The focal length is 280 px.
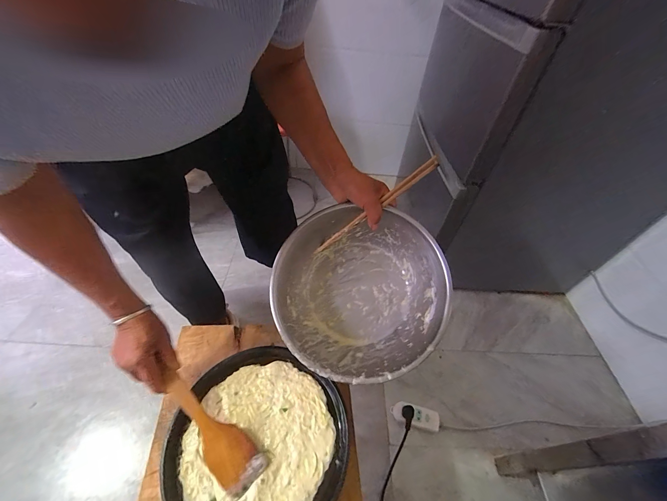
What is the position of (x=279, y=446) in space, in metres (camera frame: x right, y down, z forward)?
(-0.086, 0.314, 0.449)

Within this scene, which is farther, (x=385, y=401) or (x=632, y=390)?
(x=632, y=390)

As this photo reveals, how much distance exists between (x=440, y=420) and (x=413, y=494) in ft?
0.648

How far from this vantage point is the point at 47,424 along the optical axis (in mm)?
737

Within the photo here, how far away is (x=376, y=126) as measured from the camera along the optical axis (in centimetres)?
123.0

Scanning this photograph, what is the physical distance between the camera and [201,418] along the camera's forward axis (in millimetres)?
432

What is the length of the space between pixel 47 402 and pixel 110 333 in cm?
21.0

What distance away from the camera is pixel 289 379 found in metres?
0.515

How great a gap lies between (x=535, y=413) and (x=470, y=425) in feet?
0.807

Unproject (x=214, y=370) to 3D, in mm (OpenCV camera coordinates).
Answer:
(-215, 217, 505)

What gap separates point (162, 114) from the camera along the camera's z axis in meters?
0.292

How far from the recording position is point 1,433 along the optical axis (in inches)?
28.04

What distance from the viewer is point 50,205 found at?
36.1 cm

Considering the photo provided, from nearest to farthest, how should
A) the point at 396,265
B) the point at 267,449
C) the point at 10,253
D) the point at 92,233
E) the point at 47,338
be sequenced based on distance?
the point at 92,233 → the point at 267,449 → the point at 396,265 → the point at 47,338 → the point at 10,253

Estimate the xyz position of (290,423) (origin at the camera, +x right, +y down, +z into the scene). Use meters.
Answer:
(-0.073, 0.291, 0.471)

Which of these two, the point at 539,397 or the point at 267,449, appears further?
the point at 539,397

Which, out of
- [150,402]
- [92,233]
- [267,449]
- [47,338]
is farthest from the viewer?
[47,338]

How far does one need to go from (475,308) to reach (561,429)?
1.379ft

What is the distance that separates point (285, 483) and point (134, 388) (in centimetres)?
63.1

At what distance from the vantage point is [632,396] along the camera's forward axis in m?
1.030

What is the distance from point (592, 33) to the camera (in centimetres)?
44.8

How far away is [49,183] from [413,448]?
964 millimetres

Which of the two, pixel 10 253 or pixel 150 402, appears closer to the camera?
pixel 150 402
